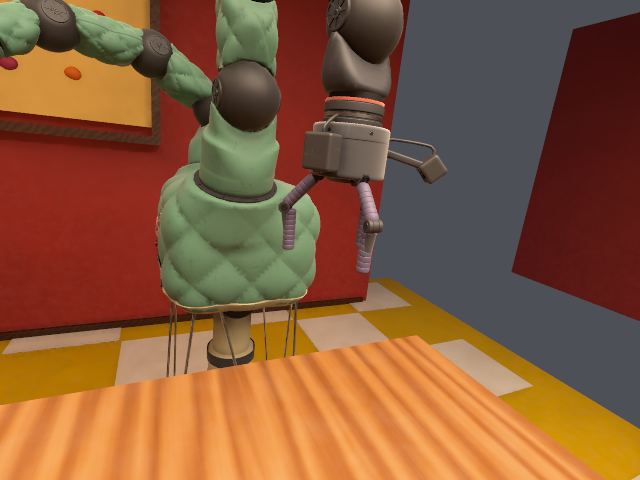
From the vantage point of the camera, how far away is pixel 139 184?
2200 mm

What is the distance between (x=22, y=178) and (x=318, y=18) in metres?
2.105

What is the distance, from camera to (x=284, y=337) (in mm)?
2471

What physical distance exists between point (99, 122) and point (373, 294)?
2609 mm

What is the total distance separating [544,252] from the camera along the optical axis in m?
4.315

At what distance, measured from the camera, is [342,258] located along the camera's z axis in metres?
3.008

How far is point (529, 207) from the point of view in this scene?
4482mm

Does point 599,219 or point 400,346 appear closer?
point 400,346

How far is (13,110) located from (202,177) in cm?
188.7

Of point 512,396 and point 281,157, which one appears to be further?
point 281,157

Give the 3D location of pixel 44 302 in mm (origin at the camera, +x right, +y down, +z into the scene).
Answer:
(-1728, 392, 2153)

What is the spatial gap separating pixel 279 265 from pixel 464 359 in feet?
7.116

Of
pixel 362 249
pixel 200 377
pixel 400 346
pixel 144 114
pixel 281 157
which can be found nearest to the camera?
pixel 362 249

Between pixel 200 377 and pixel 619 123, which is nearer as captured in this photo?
pixel 200 377

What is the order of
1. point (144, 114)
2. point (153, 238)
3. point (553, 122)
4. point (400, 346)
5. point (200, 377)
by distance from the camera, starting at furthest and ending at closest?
1. point (553, 122)
2. point (153, 238)
3. point (144, 114)
4. point (400, 346)
5. point (200, 377)

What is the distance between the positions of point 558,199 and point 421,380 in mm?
4516

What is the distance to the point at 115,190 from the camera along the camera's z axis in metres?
2.153

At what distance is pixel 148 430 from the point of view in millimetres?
454

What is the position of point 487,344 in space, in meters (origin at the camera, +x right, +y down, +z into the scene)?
(1.309, 0.816, 2.681)

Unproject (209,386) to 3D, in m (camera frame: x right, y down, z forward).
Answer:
(-0.176, 0.234, 0.547)

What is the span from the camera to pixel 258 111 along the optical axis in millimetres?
580

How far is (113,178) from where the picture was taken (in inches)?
83.91

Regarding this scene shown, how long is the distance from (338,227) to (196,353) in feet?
4.756
